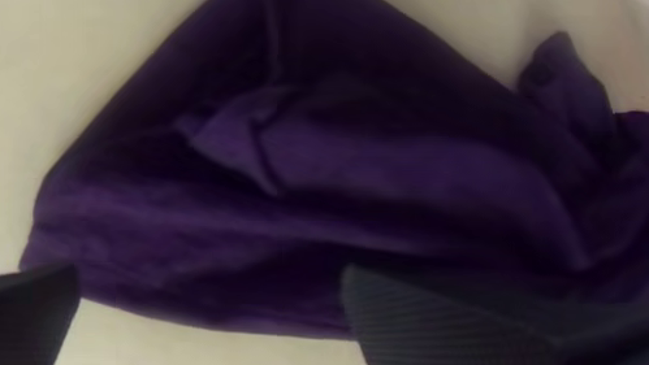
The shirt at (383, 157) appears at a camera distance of 8 in.
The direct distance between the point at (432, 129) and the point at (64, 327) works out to 7 in.
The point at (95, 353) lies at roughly 7 in from the camera.
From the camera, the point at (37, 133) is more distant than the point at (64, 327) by 3 in.
